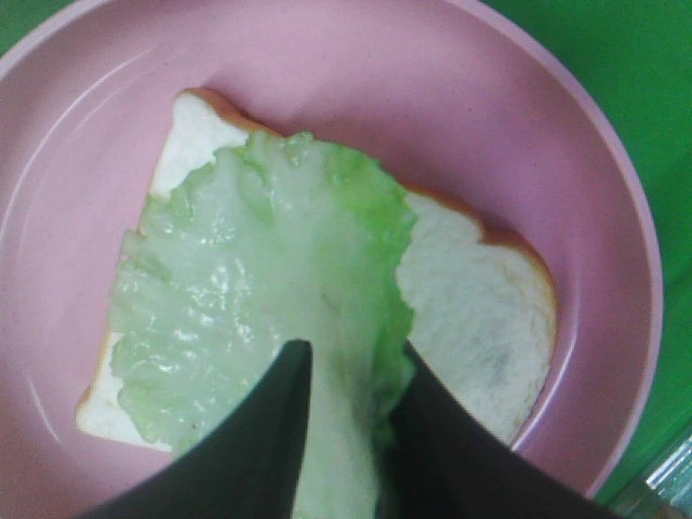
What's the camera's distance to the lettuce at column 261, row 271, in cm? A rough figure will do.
About 12 centimeters
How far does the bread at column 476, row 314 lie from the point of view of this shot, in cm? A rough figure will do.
About 15 centimeters
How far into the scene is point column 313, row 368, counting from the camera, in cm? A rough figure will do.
About 11 centimeters
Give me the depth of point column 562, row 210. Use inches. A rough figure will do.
About 6 inches
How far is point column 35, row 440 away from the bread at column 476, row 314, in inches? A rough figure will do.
About 6 inches
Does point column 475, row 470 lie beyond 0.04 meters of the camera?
Yes
